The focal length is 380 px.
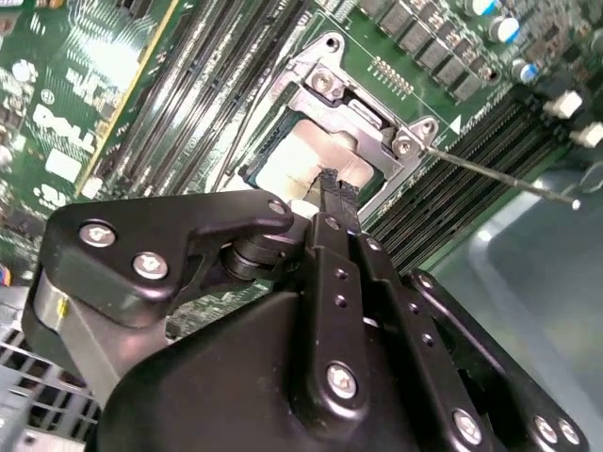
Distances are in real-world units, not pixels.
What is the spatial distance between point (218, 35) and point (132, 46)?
3.5 centimetres

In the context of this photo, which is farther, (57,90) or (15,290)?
(15,290)

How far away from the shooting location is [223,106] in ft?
0.516

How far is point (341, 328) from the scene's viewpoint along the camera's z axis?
7.4 centimetres

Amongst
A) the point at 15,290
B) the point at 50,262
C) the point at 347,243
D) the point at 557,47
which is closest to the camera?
the point at 50,262

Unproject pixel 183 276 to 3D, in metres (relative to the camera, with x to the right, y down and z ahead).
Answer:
(-0.023, 0.010, 0.074)

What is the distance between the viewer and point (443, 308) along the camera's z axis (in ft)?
0.353

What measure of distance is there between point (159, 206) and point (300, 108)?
3.36 inches

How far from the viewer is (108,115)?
16.0 cm

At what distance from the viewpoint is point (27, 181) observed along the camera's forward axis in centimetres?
17.6

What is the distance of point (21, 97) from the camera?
155 millimetres

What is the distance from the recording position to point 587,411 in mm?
122

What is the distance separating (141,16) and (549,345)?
7.81 inches

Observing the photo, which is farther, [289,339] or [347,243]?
[347,243]

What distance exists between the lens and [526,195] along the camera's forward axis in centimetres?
18.6

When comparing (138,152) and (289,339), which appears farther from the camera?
(138,152)

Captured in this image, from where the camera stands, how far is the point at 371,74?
154 mm

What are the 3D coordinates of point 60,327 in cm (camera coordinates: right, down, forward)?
(-4.6, 2.0, 7.2)

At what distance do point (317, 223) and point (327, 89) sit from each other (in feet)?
0.214

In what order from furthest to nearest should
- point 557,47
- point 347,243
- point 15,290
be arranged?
point 15,290, point 557,47, point 347,243

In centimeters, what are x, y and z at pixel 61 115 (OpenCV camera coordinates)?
(-10.3, -4.7, 16.0)

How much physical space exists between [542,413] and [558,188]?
131 mm

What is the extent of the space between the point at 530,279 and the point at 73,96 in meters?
0.212
